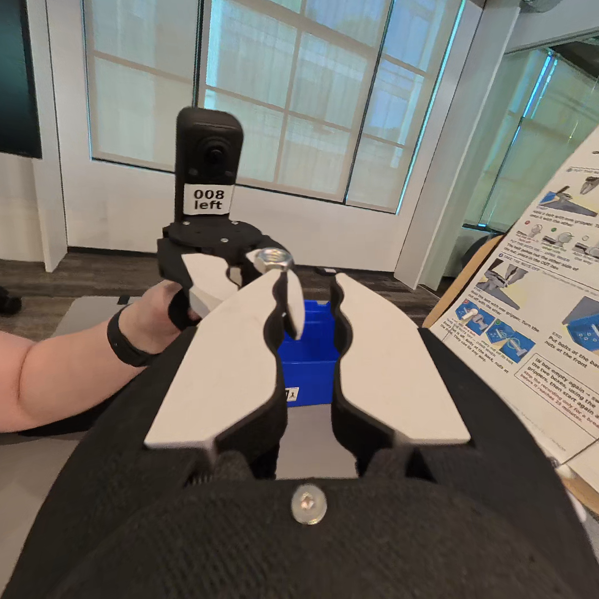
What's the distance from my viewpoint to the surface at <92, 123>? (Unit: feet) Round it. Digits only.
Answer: 8
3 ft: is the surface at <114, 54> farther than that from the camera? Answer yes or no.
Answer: yes
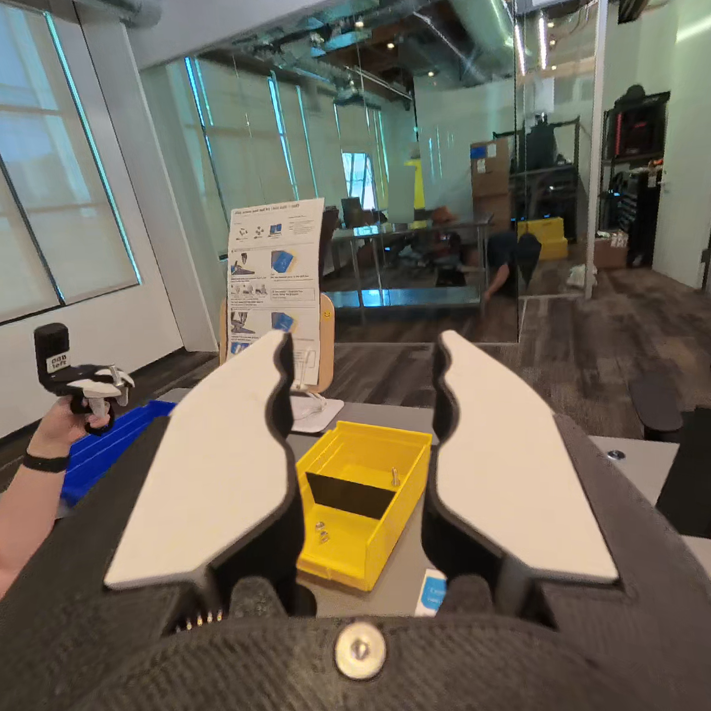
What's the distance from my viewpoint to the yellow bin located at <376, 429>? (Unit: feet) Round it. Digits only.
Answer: 3
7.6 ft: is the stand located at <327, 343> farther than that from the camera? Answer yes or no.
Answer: no
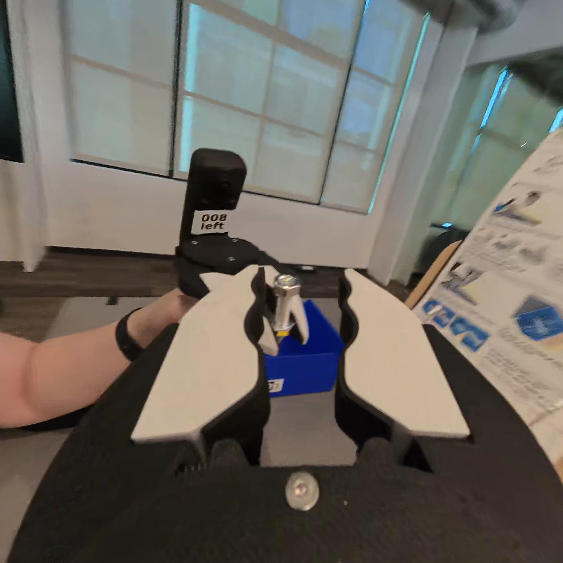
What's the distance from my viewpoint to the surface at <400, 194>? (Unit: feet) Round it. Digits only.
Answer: 11
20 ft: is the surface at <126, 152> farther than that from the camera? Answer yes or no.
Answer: no
